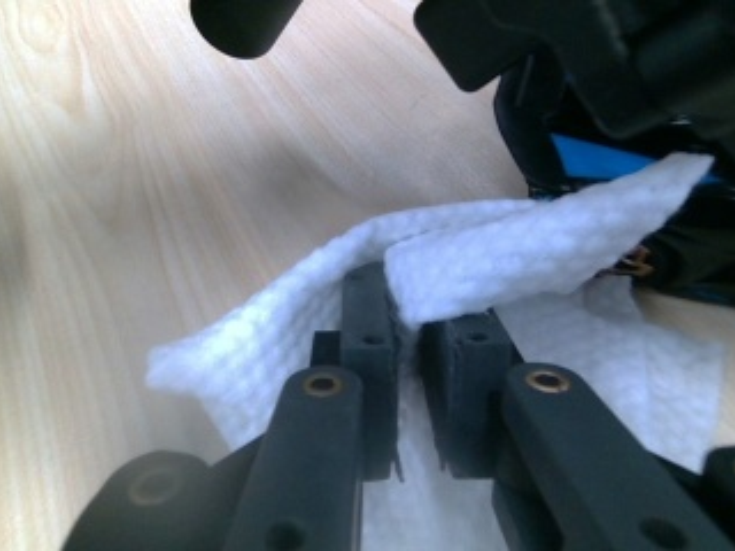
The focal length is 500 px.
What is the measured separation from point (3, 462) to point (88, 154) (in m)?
0.110

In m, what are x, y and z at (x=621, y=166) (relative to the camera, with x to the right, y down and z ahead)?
(0.051, -0.022, 0.100)

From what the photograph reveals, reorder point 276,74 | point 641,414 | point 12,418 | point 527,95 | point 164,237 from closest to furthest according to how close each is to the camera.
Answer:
point 641,414, point 527,95, point 12,418, point 164,237, point 276,74

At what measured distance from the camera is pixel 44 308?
5.83 inches

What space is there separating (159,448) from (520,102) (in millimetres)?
115

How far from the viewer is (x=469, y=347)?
0.066m

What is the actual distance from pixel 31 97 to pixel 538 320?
230 mm

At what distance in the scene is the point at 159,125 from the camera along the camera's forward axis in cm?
18.3

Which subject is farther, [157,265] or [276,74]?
[276,74]

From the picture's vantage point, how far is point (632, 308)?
10.5cm

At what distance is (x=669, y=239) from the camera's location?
3.90 inches

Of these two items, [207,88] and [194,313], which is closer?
[194,313]

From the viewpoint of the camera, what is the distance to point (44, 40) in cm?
23.8

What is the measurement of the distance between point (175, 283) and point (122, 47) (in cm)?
14.0

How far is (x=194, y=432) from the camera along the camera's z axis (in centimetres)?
11.6

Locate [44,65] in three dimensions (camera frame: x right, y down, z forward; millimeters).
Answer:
(-148, -97, 225)

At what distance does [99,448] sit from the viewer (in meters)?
0.121
